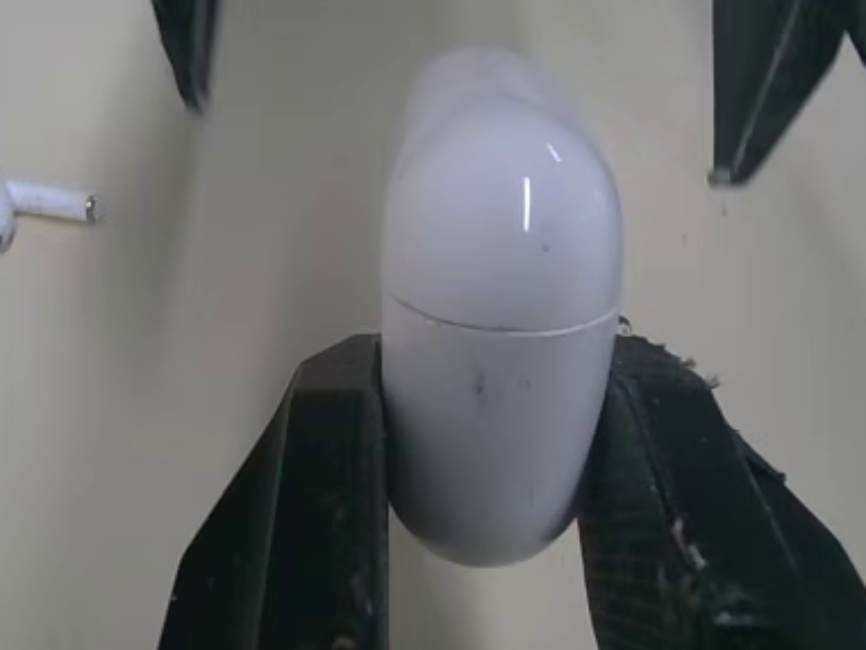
1. 4 cm wide hole, the case pass or not
yep
2. Please, the length of the case?
approximately 4.5 cm
